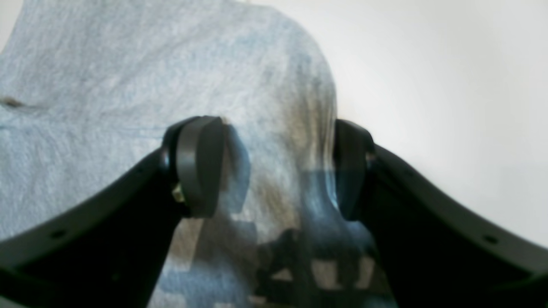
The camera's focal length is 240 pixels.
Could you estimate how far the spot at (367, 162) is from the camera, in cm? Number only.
7.9
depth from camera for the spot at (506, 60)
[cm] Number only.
9.7
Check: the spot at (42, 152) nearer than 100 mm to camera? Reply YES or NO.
NO.
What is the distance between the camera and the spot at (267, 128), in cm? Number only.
10.5
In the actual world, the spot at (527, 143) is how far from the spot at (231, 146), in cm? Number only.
12.5
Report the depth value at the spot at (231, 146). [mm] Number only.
112
